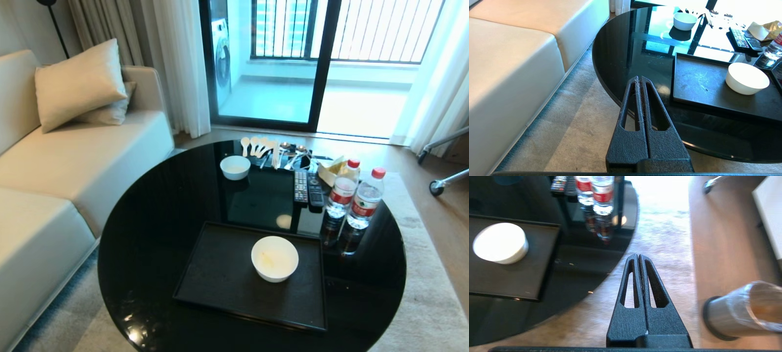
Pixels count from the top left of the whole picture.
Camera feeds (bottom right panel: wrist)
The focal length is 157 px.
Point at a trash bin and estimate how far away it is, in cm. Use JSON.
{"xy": [740, 310], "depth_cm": 59.2}
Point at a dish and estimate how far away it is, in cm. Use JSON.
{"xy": [500, 243], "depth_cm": 44.4}
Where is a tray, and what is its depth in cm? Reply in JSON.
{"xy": [518, 278], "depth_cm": 42.2}
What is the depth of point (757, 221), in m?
1.211
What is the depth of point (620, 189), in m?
0.602
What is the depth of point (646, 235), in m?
1.058
